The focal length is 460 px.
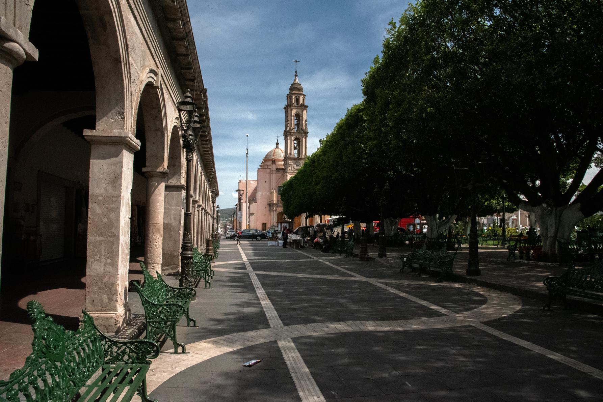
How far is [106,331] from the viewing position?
5977mm

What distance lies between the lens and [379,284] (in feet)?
39.8

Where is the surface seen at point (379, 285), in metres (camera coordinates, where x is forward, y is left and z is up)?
(11.98, -2.04, -2.21)

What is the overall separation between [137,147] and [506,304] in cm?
748

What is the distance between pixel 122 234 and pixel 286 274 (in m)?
9.14

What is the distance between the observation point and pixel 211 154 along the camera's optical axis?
28281 mm

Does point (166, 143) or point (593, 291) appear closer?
point (593, 291)

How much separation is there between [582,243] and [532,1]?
10.4 meters

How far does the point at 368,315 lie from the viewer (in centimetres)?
789

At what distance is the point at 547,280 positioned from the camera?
8781mm

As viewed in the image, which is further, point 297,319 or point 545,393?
point 297,319

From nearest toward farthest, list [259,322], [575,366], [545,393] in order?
1. [545,393]
2. [575,366]
3. [259,322]

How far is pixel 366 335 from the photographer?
6453 millimetres

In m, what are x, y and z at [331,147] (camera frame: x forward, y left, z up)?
(35.75, -2.35, 4.17)

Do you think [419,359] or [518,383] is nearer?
[518,383]

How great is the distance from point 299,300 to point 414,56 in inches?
454

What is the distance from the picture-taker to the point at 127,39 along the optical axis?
6547 millimetres

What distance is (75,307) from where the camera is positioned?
764 centimetres

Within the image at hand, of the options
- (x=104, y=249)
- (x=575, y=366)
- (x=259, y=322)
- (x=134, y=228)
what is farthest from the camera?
(x=134, y=228)

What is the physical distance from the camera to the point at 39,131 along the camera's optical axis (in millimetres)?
12508

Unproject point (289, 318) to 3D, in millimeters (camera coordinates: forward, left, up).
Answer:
(7645, 194, -1960)

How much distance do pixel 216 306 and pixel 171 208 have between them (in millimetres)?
5158

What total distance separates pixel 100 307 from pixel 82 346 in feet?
10.2
